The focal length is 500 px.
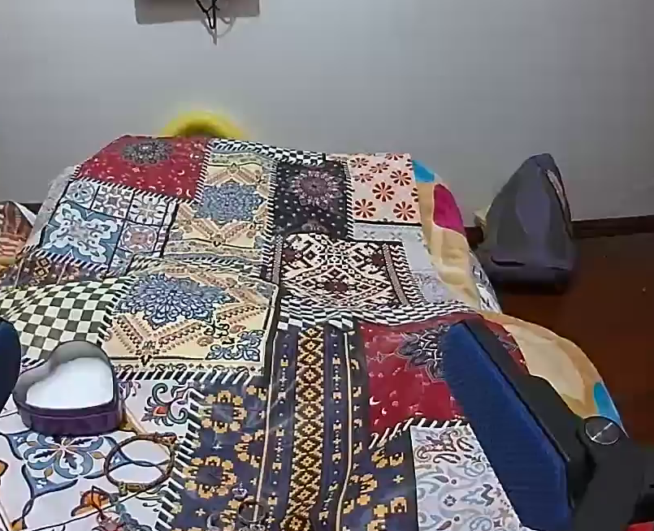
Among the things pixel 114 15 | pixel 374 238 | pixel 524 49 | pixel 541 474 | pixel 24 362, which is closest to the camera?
pixel 541 474

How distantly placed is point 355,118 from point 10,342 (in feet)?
5.325

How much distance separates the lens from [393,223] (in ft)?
2.926

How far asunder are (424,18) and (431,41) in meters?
0.079

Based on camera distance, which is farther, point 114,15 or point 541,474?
point 114,15

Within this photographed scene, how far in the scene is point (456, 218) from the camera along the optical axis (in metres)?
0.944

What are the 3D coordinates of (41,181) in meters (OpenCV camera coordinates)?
(-1.089, -0.302, 1.686)

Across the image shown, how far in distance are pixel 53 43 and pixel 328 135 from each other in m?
1.028

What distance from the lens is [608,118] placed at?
1.654 meters

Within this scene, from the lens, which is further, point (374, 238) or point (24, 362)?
point (374, 238)

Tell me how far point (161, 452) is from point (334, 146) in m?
1.425

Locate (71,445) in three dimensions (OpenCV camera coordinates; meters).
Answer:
(-0.204, 0.160, 0.365)

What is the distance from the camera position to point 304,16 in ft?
4.744

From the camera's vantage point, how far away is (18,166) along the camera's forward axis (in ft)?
5.406

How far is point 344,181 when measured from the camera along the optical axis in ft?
3.052

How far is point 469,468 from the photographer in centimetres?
31.8

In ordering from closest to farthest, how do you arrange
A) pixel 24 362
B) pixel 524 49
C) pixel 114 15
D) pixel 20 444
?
pixel 20 444, pixel 24 362, pixel 114 15, pixel 524 49

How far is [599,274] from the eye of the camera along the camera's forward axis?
5.546ft

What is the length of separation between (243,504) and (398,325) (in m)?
0.237

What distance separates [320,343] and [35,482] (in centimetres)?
28.4

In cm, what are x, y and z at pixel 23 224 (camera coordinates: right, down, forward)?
(-74.2, -8.3, 107.6)

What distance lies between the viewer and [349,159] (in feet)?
3.340

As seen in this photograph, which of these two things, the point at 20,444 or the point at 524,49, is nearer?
the point at 20,444
